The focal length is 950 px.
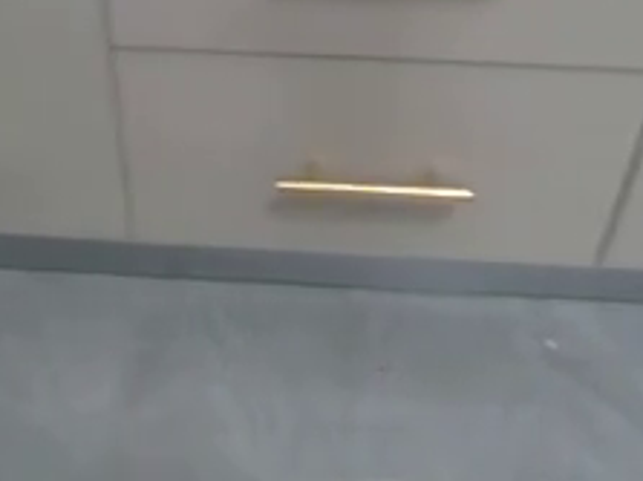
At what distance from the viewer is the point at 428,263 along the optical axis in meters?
0.943

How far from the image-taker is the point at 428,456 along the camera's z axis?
82.3 cm

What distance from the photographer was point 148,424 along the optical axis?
32.70 inches

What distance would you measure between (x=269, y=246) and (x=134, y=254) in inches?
5.76

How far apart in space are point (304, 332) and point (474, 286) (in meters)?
0.175

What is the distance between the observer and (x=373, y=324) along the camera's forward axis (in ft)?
2.967

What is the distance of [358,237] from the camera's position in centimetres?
88.6

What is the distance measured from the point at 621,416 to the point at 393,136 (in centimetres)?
31.9

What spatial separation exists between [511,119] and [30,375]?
47.8cm

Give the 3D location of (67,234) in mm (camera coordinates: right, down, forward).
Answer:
(-243, -6, 890)

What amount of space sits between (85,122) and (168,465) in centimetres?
29.5

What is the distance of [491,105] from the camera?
74.4cm

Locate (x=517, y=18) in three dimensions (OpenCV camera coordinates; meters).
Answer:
(0.140, -0.161, 0.678)

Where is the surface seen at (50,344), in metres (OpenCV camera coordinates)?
(-0.252, 0.095, 0.875)

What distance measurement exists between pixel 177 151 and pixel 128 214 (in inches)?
4.06

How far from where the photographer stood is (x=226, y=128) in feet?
2.523

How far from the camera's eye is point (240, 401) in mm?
848

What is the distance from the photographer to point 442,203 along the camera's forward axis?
82.5 cm
